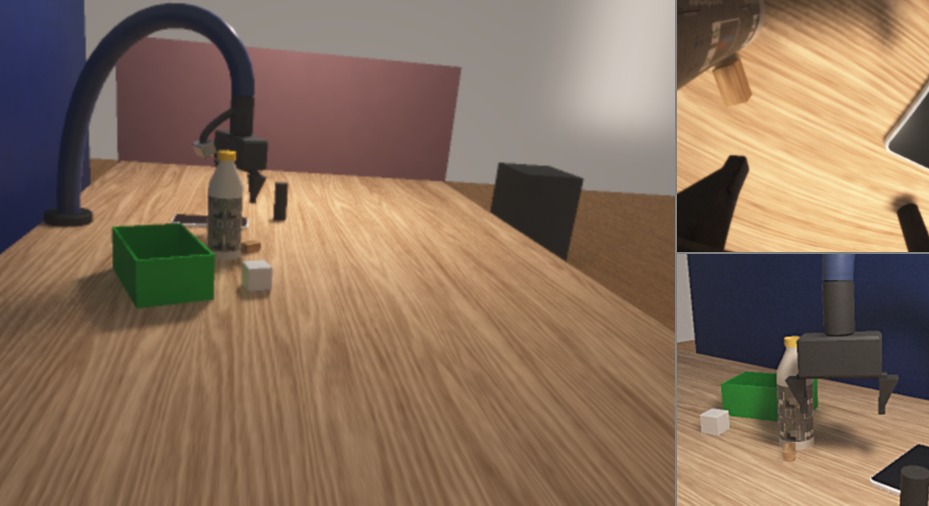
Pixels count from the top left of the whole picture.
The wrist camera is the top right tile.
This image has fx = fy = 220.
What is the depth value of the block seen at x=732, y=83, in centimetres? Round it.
~16cm
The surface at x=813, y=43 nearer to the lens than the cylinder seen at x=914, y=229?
Yes
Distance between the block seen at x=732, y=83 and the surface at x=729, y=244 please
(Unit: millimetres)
~300mm
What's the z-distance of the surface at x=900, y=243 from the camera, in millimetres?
~304mm
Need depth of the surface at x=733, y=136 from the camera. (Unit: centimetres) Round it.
~21cm
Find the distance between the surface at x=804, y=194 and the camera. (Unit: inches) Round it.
~10in
